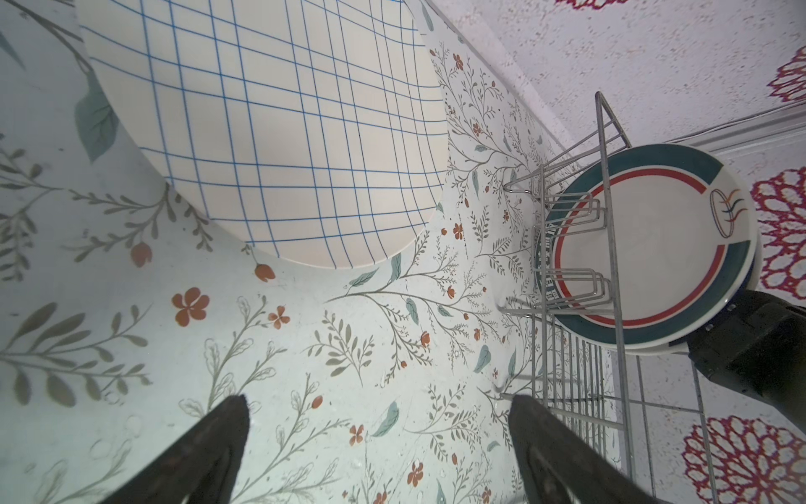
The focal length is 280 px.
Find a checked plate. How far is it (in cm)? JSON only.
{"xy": [270, 131], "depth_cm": 17.1}
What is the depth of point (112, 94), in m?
0.125
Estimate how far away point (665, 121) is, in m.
0.513
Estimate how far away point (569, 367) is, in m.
0.386
